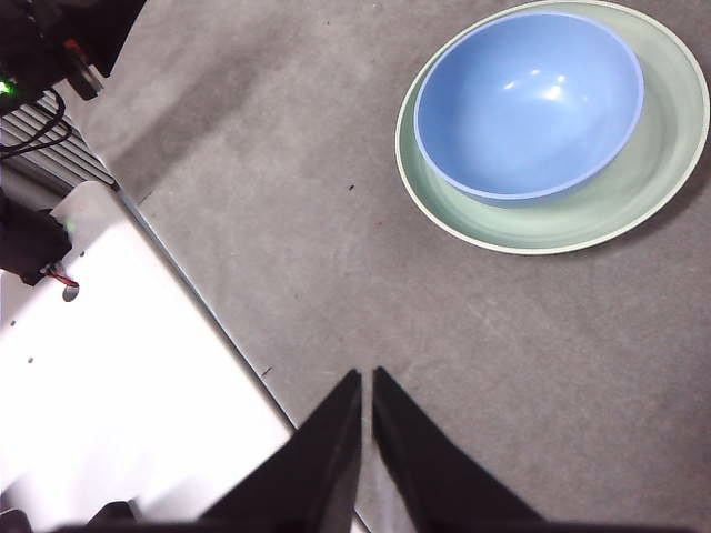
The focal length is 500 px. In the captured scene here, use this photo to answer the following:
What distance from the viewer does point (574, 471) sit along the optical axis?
0.286 m

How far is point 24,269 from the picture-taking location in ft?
1.517

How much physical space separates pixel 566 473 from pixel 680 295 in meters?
0.124

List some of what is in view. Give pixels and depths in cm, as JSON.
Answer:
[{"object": "desk", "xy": [334, 167], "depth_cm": 41.6}, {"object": "bowl", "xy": [530, 102], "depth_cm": 36.5}, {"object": "white base panel", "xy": [122, 378], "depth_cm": 41.1}, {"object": "plate", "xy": [657, 154], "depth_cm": 32.4}]

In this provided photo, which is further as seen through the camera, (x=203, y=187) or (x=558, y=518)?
(x=203, y=187)

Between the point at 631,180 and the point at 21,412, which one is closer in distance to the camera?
the point at 631,180

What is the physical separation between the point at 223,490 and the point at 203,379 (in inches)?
3.22

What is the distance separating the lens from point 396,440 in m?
0.086

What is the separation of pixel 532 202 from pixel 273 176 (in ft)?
0.739

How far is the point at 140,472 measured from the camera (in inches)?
14.81

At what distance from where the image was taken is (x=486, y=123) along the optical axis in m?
0.371

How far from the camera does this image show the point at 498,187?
35.2 centimetres

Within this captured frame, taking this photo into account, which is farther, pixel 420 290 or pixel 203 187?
pixel 203 187

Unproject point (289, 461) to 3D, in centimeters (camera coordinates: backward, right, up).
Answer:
(-8.0, -1.2, -3.1)

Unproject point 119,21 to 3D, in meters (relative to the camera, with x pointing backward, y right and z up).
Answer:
(-0.373, -0.182, 0.181)

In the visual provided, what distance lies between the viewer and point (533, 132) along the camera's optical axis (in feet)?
1.179

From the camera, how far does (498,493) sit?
72 mm

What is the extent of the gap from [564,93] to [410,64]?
13.4 centimetres
